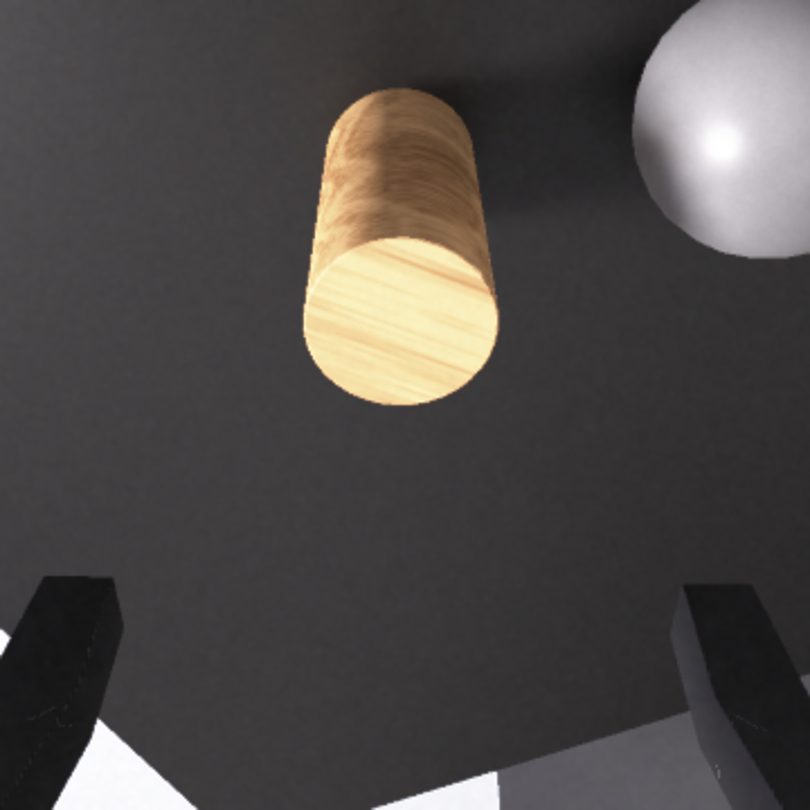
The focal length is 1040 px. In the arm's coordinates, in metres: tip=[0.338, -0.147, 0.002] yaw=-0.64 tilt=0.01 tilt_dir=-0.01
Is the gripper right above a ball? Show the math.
Ball: at (779, 122)
Where the gripper would land: (396, 369)
Gap right in the picture ≈ 0.066 m
Gap up in the picture ≈ 0.037 m
Picture right, in the arm's axes = (cos(yaw), sin(yaw)) = (cos(-0.64), sin(-0.64)) = (0.802, -0.597)
Picture up, in the arm's axes = (-sin(yaw), cos(yaw)) = (0.597, 0.802)
Move = gap right × picture right + gap up × picture up = 0.066 × (0.802, -0.597) + 0.037 × (0.597, 0.802) = (0.075, -0.010) m
New position = tip + move = (0.338, -0.147) + (0.075, -0.010) = (0.413, -0.157) m
Distance to move = √(0.075² + (-0.010)²) = 0.076 m
Lined up (within 0.02 m)? 0.076 ≥ 0.02, so no
